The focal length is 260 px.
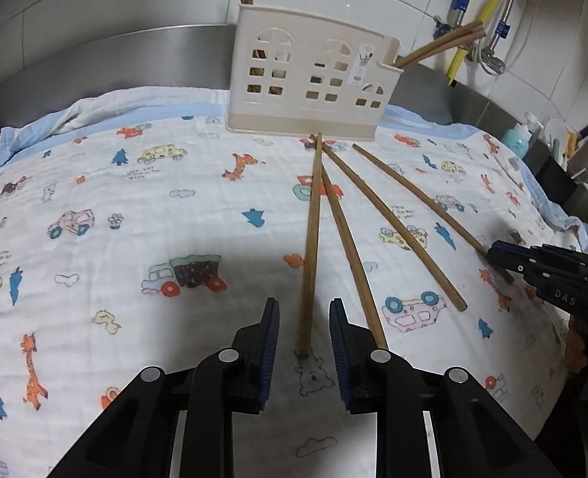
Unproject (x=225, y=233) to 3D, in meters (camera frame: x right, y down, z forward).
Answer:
(-0.048, -0.004, 0.178)

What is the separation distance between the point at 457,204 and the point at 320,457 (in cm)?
29.7

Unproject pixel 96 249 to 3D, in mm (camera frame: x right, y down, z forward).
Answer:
(-140, 7, 146)

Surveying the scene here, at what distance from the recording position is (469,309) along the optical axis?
173 mm

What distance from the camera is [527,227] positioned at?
0.291m

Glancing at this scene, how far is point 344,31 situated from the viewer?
0.190 m

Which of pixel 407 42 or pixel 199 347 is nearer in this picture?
pixel 199 347

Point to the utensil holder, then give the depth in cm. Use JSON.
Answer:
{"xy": [306, 73], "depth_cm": 22.7}

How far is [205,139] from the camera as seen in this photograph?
0.818 ft

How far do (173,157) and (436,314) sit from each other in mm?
263

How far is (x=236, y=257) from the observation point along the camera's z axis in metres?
0.167

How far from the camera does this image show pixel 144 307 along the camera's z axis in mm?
132

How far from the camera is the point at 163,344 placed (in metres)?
0.121

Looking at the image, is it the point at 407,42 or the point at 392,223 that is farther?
the point at 407,42

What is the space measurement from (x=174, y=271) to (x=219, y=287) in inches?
1.23

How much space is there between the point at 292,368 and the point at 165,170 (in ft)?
0.629

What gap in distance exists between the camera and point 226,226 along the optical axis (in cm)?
18.2

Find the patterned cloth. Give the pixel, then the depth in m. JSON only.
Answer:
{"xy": [133, 229], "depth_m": 0.163}

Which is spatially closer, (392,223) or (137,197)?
(137,197)
